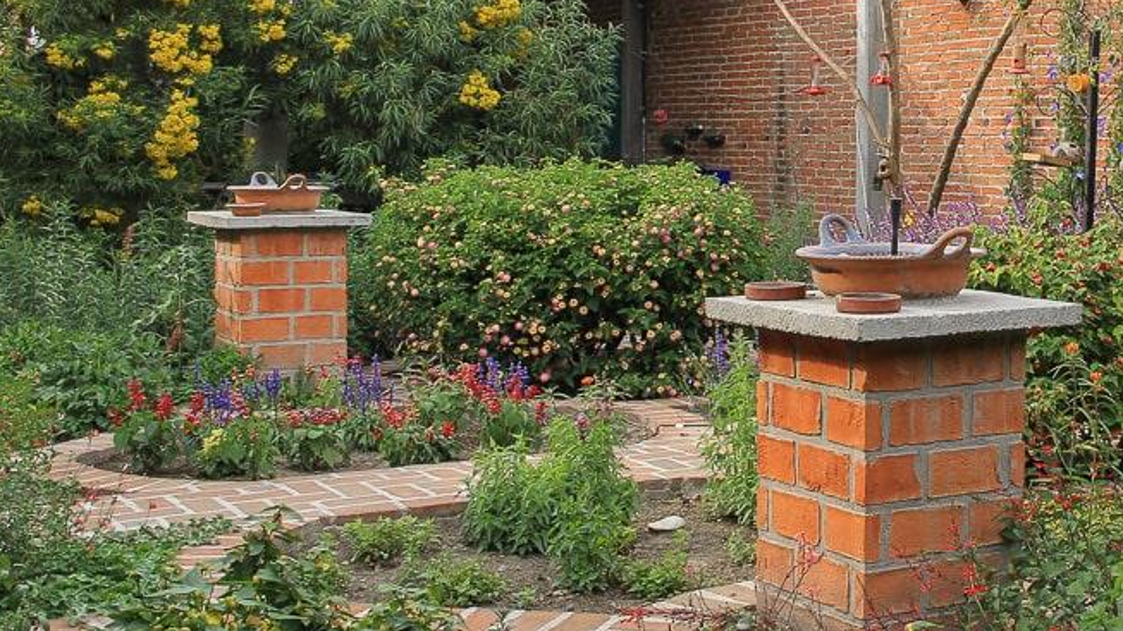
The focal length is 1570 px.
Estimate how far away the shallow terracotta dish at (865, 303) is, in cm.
332.4
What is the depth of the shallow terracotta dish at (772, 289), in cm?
379.3
